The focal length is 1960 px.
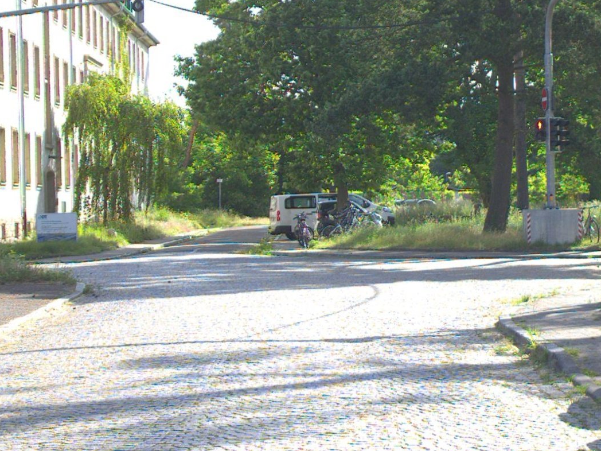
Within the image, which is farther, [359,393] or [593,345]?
[593,345]

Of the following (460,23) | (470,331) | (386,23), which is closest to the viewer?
(470,331)

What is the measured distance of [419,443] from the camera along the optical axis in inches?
481

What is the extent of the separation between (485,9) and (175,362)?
3947 centimetres

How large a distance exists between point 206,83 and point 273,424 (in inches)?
2289

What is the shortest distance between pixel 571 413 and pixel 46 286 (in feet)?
67.4

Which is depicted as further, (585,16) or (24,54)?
(24,54)

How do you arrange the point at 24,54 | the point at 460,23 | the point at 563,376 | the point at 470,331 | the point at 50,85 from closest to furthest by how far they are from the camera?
1. the point at 563,376
2. the point at 470,331
3. the point at 460,23
4. the point at 24,54
5. the point at 50,85

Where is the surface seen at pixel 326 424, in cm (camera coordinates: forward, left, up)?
(1317, -17, -132)

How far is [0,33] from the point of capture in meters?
64.8

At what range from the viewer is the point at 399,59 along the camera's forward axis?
189 feet

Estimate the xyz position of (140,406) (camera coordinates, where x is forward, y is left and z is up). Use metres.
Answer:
(14.43, 1.17, -1.32)

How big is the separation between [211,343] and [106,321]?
531 centimetres

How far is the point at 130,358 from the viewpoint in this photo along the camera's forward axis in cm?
1910

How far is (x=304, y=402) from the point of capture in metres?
14.6

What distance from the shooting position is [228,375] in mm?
17045

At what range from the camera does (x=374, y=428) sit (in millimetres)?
13029

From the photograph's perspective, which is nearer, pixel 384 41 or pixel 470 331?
pixel 470 331

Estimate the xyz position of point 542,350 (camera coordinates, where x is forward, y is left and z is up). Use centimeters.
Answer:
(1911, -236, -121)

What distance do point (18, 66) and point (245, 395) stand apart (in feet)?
180

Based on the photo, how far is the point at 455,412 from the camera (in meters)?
13.9

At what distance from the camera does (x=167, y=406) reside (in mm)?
14397

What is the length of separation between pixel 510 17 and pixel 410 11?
2.92 meters
